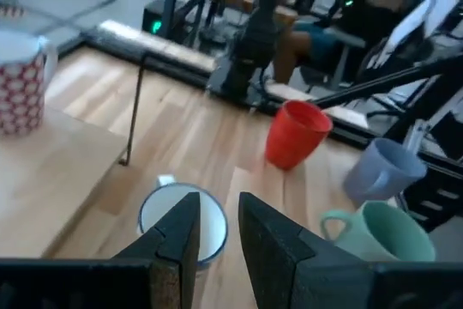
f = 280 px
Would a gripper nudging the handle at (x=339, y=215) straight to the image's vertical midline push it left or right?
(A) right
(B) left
B

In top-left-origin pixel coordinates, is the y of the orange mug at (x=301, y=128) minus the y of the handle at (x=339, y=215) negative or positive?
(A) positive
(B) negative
B

